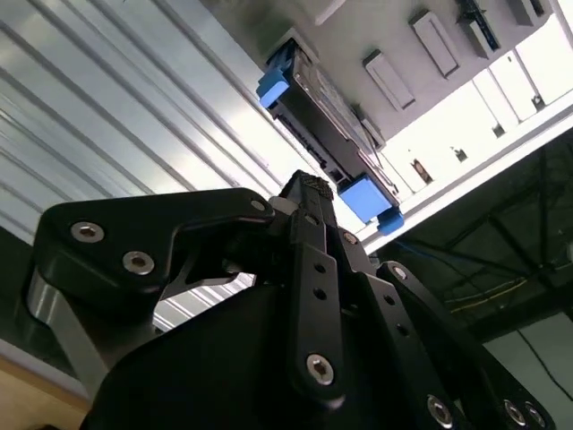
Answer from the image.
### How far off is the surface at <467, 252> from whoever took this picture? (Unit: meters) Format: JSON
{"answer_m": 1.375}

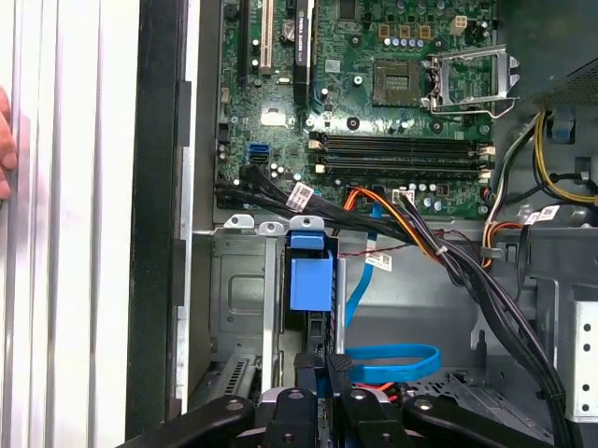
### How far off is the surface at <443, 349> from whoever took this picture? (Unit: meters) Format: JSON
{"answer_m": 0.350}

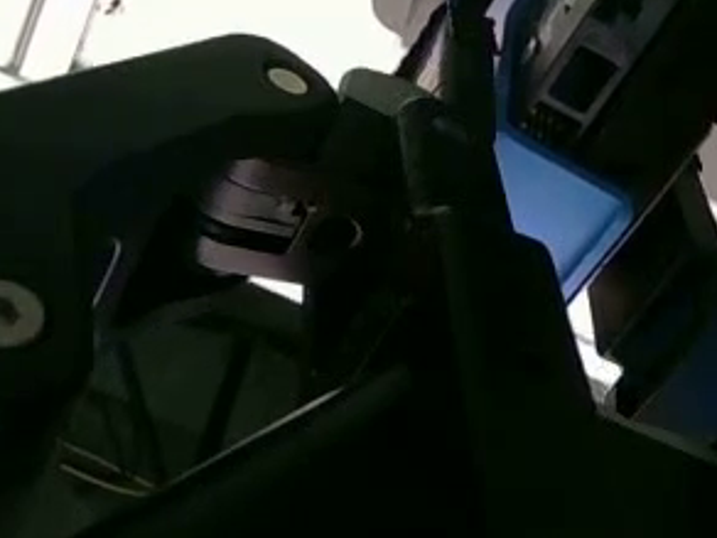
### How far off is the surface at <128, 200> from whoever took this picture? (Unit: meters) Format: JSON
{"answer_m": 0.094}

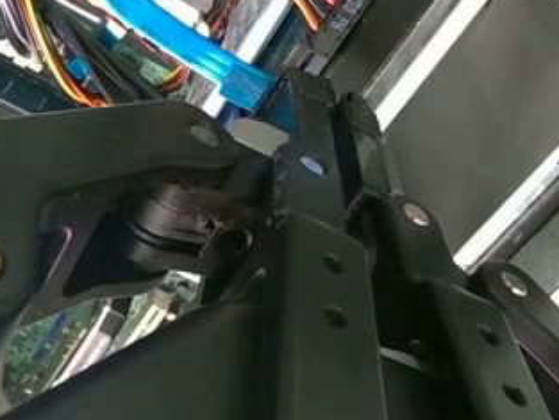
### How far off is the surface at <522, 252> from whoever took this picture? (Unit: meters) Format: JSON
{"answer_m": 0.189}

